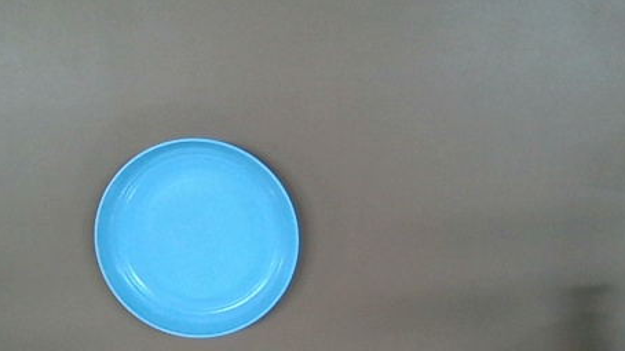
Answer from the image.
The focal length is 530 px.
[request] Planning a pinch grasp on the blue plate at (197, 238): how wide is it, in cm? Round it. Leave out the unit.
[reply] 20
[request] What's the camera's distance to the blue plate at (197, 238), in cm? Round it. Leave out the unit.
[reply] 54
